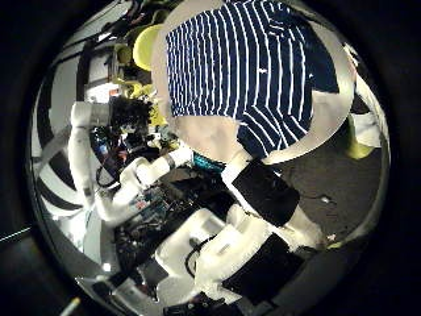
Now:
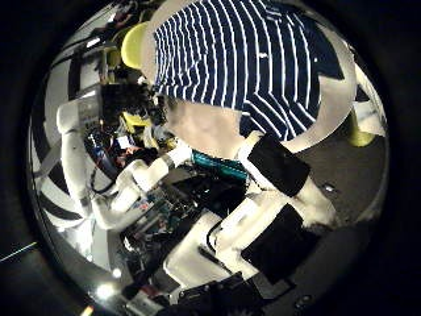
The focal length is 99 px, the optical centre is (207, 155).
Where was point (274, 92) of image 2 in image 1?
[270, 105]
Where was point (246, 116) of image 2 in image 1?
[244, 126]
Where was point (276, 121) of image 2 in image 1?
[271, 132]
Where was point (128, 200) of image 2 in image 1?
[129, 194]
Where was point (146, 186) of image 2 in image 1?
[148, 182]
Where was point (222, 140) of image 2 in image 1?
[221, 146]
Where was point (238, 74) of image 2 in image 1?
[240, 86]
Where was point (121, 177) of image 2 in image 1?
[124, 172]
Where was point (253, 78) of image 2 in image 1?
[252, 91]
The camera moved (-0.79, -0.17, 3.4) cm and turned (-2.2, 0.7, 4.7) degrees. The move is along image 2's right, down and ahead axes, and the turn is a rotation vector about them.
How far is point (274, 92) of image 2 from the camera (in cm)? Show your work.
Same point in image 1: (270, 105)
Lens distortion: too large to triangulate
Depth by eye ≈ 16.5 cm
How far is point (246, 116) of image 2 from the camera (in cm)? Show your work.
Same point in image 1: (244, 126)
Lens distortion: small
Corrected for the turn = (244, 126) rotated by (2.2, -0.7, -4.7) degrees = (240, 119)
Disparity in x = 240 − 246 = -6 px, too small to triangulate
Depth by eye ≈ 21.3 cm
